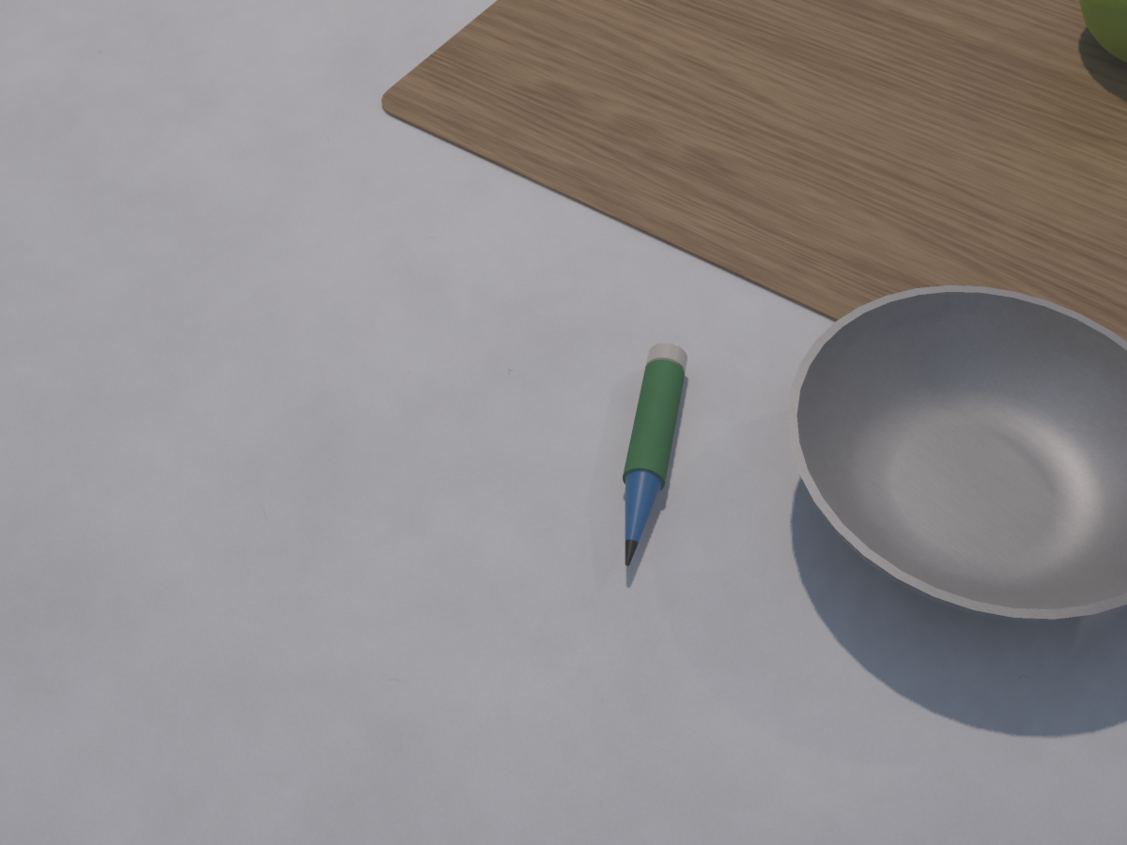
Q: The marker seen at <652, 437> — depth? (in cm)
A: about 40.7 cm
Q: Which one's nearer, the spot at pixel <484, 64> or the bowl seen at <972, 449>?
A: the bowl seen at <972, 449>
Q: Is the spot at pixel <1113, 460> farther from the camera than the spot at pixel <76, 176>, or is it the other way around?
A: the spot at pixel <76, 176>
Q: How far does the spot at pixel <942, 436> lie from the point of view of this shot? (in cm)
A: about 41.8 cm
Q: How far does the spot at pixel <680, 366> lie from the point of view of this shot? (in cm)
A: about 42.9 cm
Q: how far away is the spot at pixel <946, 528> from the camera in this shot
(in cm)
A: about 39.5 cm
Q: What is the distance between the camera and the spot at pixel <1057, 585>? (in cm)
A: about 37.6 cm
